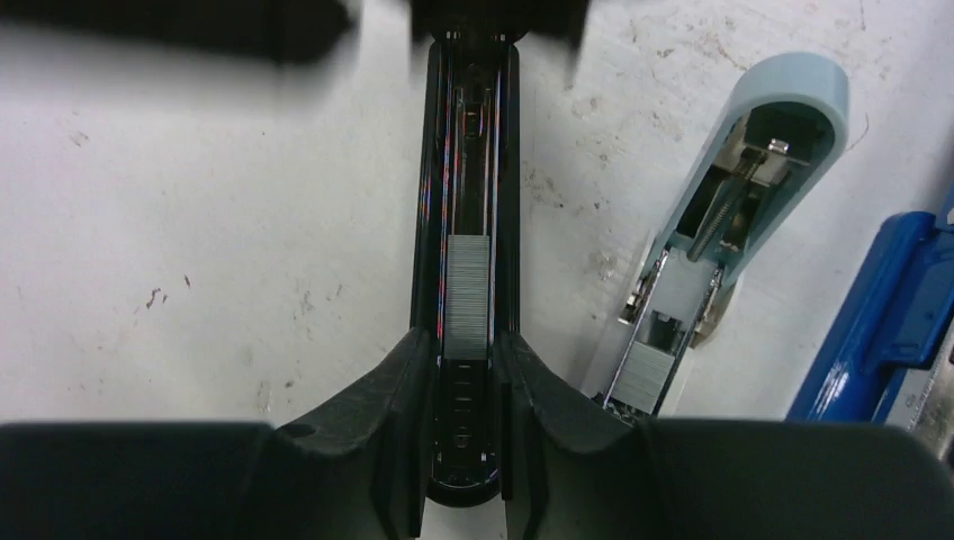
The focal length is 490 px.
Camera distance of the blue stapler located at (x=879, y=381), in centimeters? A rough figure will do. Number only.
13
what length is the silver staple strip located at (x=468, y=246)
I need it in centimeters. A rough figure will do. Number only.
4
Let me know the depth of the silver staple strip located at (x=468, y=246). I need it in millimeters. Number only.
141
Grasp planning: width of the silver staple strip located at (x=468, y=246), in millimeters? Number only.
12
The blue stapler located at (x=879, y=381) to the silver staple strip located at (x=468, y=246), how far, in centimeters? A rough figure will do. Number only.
12
